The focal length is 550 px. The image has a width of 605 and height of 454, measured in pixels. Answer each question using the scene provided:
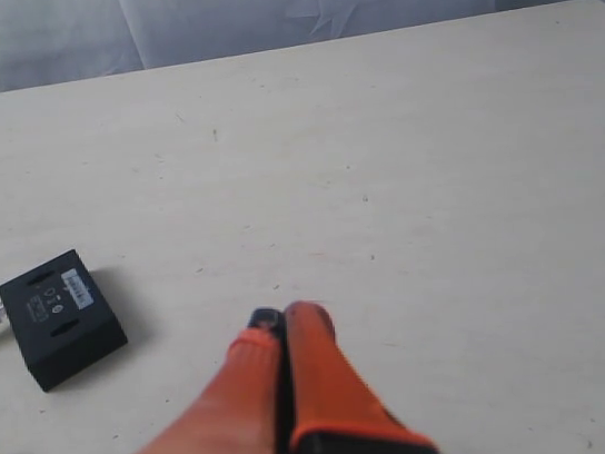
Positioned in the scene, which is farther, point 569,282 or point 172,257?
point 172,257

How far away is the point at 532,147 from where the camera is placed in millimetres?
426

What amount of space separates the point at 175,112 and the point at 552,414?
0.430 meters

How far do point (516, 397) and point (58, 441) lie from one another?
0.233 m

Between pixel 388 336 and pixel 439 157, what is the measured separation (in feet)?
0.584

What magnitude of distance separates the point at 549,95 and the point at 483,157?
0.111 m

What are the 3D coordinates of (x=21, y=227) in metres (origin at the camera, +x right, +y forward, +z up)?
(-0.225, 0.438, 0.000)

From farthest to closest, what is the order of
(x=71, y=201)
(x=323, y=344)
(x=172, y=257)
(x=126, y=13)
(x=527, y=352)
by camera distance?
(x=126, y=13)
(x=71, y=201)
(x=172, y=257)
(x=527, y=352)
(x=323, y=344)

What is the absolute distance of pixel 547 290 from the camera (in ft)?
1.057

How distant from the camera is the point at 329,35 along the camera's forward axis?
69.8cm

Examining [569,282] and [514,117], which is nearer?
[569,282]

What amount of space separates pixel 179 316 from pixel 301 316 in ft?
0.810

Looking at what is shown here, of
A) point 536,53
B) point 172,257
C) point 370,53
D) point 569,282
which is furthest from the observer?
point 370,53

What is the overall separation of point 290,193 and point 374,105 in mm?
145

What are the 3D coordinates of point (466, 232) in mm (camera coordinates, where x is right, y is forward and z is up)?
(108, 366, -3)

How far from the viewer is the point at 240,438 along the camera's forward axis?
0.070m

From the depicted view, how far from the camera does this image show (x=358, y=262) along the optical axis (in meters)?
0.359

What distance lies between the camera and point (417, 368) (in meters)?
0.295

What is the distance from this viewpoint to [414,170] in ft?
1.391

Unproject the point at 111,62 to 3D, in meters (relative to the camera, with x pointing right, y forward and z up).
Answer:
(-0.253, 0.715, 0.218)

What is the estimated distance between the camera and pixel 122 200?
44.7 cm

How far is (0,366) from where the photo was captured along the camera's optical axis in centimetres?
32.9

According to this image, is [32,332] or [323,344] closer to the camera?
[323,344]
